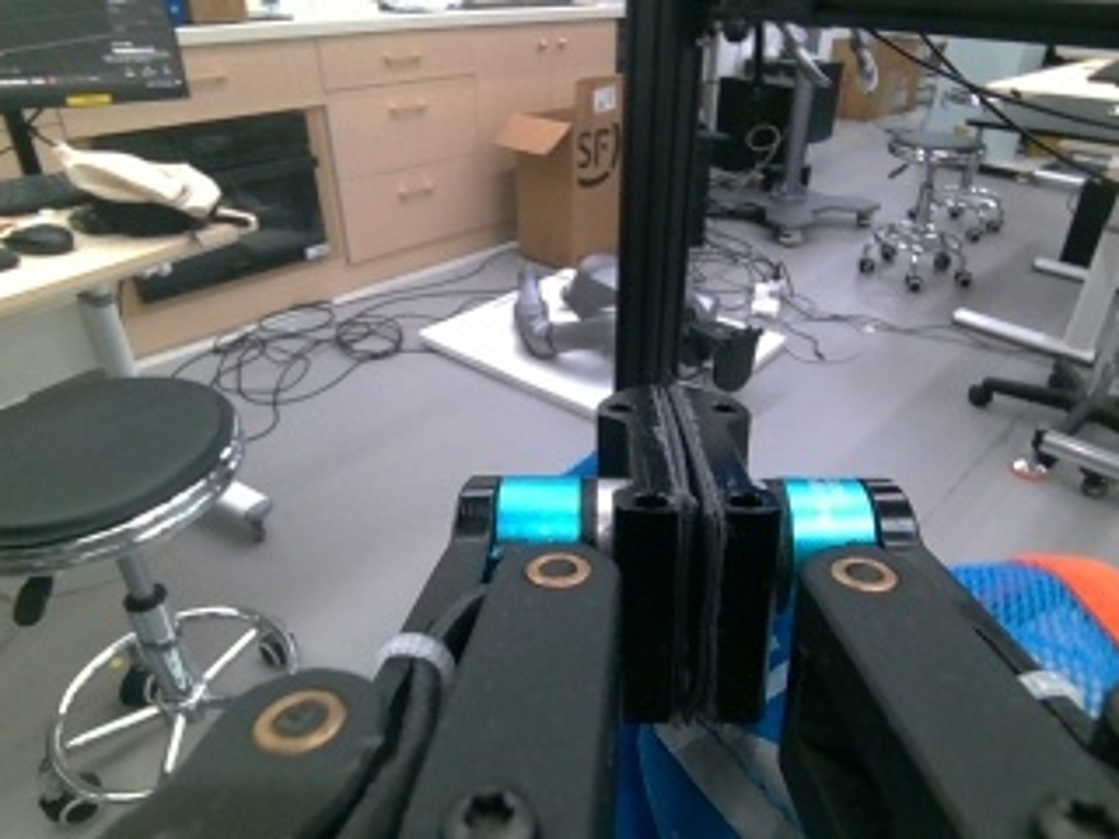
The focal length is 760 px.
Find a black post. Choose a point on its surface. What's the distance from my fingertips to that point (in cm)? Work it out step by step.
Where the fingertips would meet: pixel (659, 469), depth ≈ 11.4 cm
Black post: pixel (659, 194), depth ≈ 104.5 cm
Ahead = object depth - fingertip depth = 104.5 - 11.4 = 93.1 cm
Right of the fingertips ≈ 7.9 cm
Down from the fingertips ≈ -31.8 cm
Distance = √(ahead² + right² + down²) = √(93.1² + 7.9² + (-31.8)²) = 98.7 cm
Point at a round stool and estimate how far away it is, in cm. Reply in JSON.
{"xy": [71, 463], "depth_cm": 79.7}
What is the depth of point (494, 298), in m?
2.554
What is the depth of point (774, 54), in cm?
364.3
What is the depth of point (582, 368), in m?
2.077
